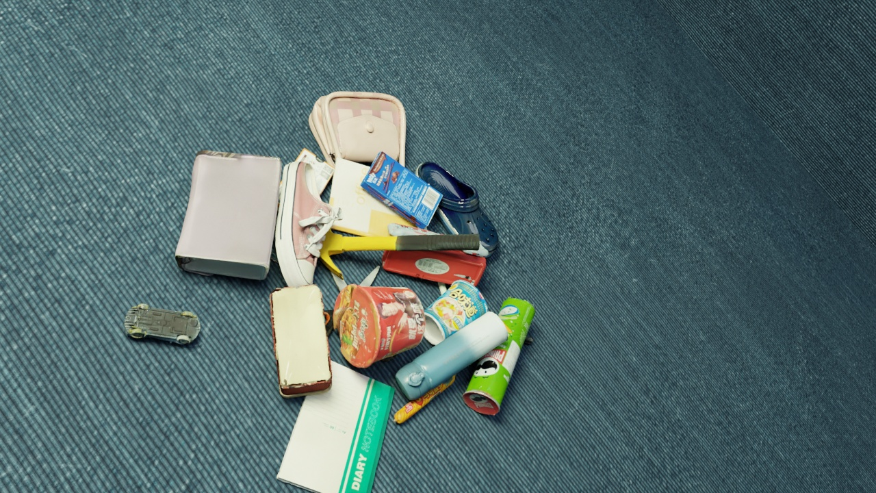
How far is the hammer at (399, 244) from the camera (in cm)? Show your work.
Edges: (322, 245), (478, 248)
Physical span across the view ≈ 28.5 cm
Span in pixels = sqrt((478 - 322)^2 + (248 - 245)^2) = 156 px
Focal length ≈ 630 px
Depth = focal length * physical span / span in pixels = 630 * 28.5 / 156 = 115.1 cm
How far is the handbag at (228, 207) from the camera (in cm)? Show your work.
Edges: (235, 153), (219, 275)
Physical span across the view ≈ 20.4 cm
Span in pixels = sqrt((235 - 219)^2 + (275 - 153)^2) = 123 px
Depth = focal length * physical span / span in pixels = 630 * 20.4 / 123 = 104.5 cm
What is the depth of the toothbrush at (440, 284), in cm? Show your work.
Edges: (434, 233), (444, 292)
Physical span across the view ≈ 12.3 cm
Span in pixels = sqrt((444 - 434)^2 + (292 - 233)^2) = 60 px
Depth = focal length * physical span / span in pixels = 630 * 12.3 / 60 = 129.2 cm
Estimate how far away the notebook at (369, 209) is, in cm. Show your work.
Edges: (332, 224), (411, 224)
Physical span across the view ≈ 15.7 cm
Span in pixels = 411 - 332 = 79 px
Depth = focal length * physical span / span in pixels = 630 * 15.7 / 79 = 125.2 cm
